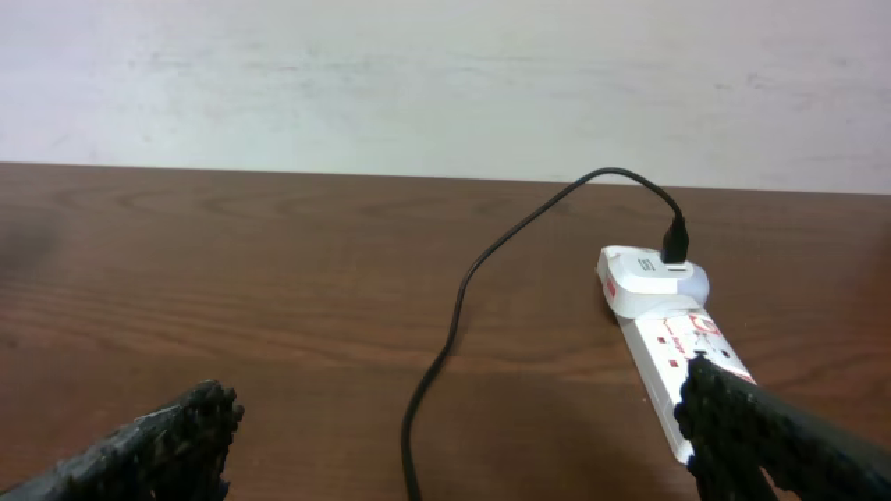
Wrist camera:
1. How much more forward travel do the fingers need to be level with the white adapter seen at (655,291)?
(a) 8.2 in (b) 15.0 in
a
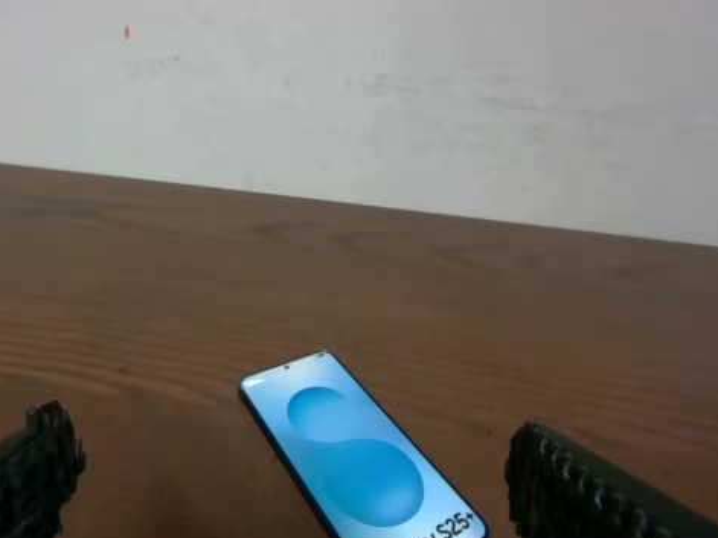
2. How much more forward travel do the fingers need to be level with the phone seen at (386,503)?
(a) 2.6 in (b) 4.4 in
b
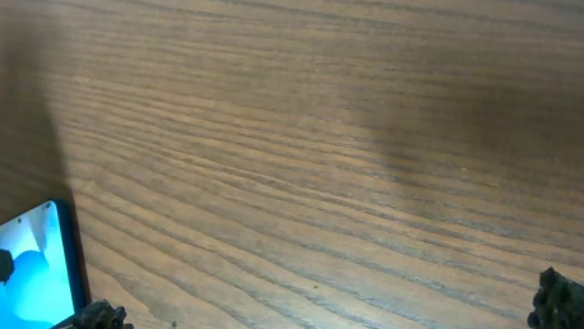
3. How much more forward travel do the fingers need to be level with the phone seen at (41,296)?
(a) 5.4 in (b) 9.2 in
a
